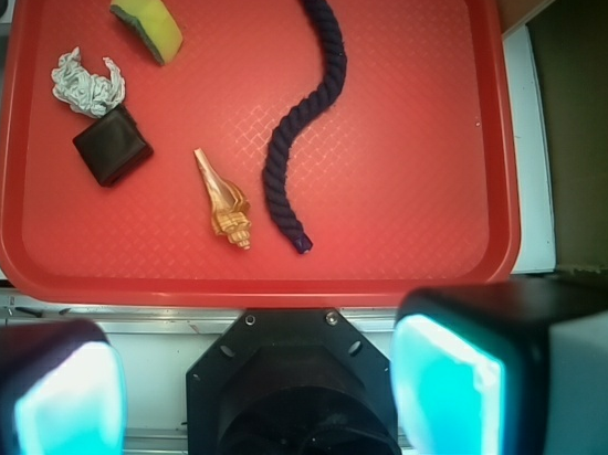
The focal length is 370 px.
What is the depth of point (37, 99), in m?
0.29
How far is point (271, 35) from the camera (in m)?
0.30
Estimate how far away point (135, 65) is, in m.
0.29
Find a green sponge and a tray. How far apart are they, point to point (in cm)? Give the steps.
Green sponge: pixel (145, 22), depth ~ 26.2 cm
Tray: pixel (411, 123), depth ~ 29.3 cm
Difference across the image ~ 21.8 cm
Depth difference = 29.3 - 26.2 = 3.1 cm
Distance = sqrt(difference across the image**2 + depth difference**2) = sqrt(21.8**2 + 3.1**2) = 22.0 cm
